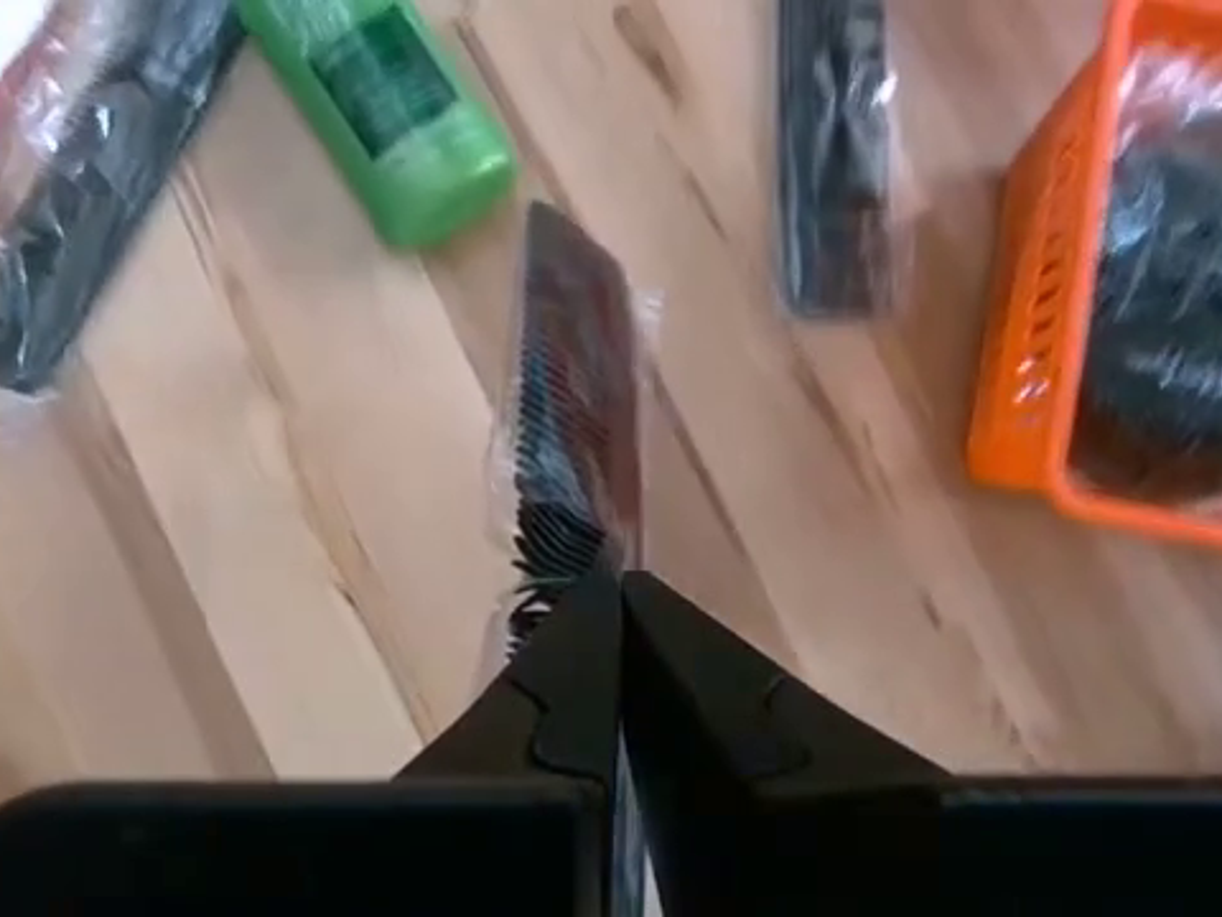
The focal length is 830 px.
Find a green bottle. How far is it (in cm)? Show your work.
Position in the image: (416, 141)
Edge pixels: (319, 134), (443, 54)
Apparent size = √((443 − 319)² + (134 − 54)²) = 148 px
True size ≈ 3.6 cm
Distance = focal length × true size / apparent size = 830 × 3.6 / 148 = 20.2 cm
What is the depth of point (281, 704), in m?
0.21
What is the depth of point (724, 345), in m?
0.22
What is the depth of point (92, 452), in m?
0.21
